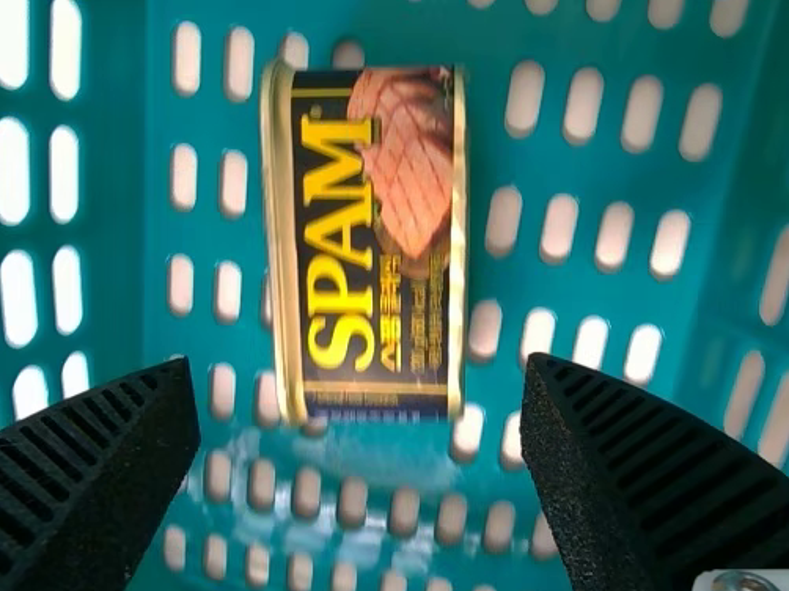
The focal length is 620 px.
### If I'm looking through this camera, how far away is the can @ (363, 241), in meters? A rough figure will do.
0.15 m or so.

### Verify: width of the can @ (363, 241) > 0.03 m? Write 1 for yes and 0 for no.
1

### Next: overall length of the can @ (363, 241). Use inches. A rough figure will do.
I make the can @ (363, 241) about 3 in.

